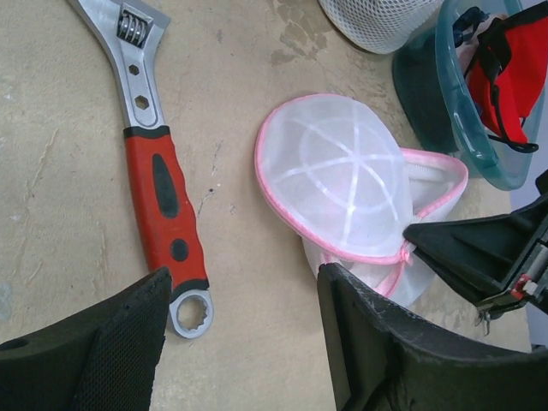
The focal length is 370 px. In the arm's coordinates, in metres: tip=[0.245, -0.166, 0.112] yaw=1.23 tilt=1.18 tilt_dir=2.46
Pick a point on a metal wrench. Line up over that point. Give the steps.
Metal wrench: pixel (127, 25)
Spot straight below the gripper: (148, 278)
Offset right in the picture ≈ -0.034 m
Offset up in the picture ≈ 0.152 m
Picture right, in the arm's axes = (cos(yaw), sin(yaw)) = (cos(1.23), sin(1.23)) = (0.334, 0.942)
Picture up, in the arm's axes = (-sin(yaw), cos(yaw)) = (-0.942, 0.334)
Move = offset right × picture right + offset up × picture up = -0.034 × (0.334, 0.942) + 0.152 × (-0.942, 0.334) = (-0.155, 0.019) m
Goal = tip + move = (0.245, -0.166) + (-0.155, 0.019) = (0.090, -0.147) m
Distance to move = √((-0.155)² + 0.019²) = 0.156 m
Lined up before moving (within 0.02 m)? 0.156 ≥ 0.02, so no
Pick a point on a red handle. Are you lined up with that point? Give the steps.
Red handle: pixel (162, 205)
Spot straight below the gripper: (148, 278)
Offset right in the picture ≈ -0.002 m
Offset up in the picture ≈ 0.043 m
Picture right, in the arm's axes = (cos(yaw), sin(yaw)) = (cos(1.23), sin(1.23)) = (0.334, 0.942)
Picture up, in the arm's axes = (-sin(yaw), cos(yaw)) = (-0.942, 0.334)
Move = offset right × picture right + offset up × picture up = -0.002 × (0.334, 0.942) + 0.043 × (-0.942, 0.334) = (-0.041, 0.012) m
Goal = tip + move = (0.245, -0.166) + (-0.041, 0.012) = (0.204, -0.154) m
Distance to move = √((-0.041)² + 0.012²) = 0.043 m
Lined up (within 0.02 m)? 0.043 ≥ 0.02, so no
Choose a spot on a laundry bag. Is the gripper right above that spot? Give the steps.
Laundry bag: pixel (348, 186)
Spot straight below the gripper: (148, 278)
Offset right in the picture ≈ 0.130 m
Offset up in the picture ≈ 0.071 m
Picture right, in the arm's axes = (cos(yaw), sin(yaw)) = (cos(1.23), sin(1.23)) = (0.334, 0.942)
Picture up, in the arm's axes = (-sin(yaw), cos(yaw)) = (-0.942, 0.334)
Move = offset right × picture right + offset up × picture up = 0.130 × (0.334, 0.942) + 0.071 × (-0.942, 0.334) = (-0.023, 0.146) m
Goal = tip + move = (0.245, -0.166) + (-0.023, 0.146) = (0.222, -0.020) m
Distance to move = √((-0.023)² + 0.146²) = 0.148 m
Lined up (within 0.02 m)? 0.148 ≥ 0.02, so no
